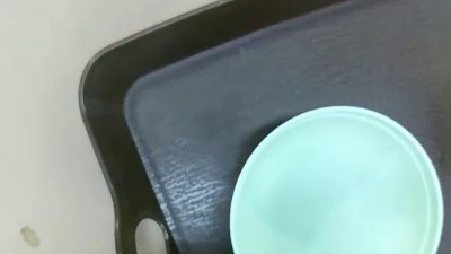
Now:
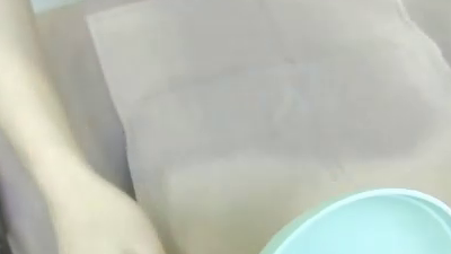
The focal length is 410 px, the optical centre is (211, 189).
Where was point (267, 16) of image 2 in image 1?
out of view
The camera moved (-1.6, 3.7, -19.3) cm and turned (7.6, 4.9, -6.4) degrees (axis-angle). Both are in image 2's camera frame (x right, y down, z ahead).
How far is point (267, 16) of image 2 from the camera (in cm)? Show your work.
Match in image 1: out of view, so can't triangulate
Estimated depth ≈ 46.2 cm
